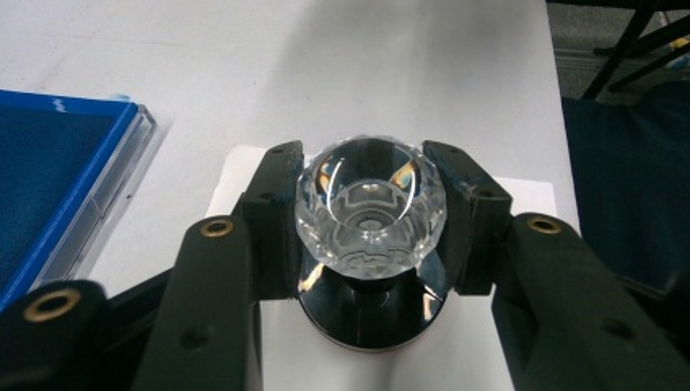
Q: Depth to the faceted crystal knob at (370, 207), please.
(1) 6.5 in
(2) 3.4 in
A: 2
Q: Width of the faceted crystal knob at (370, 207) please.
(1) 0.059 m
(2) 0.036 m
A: 2
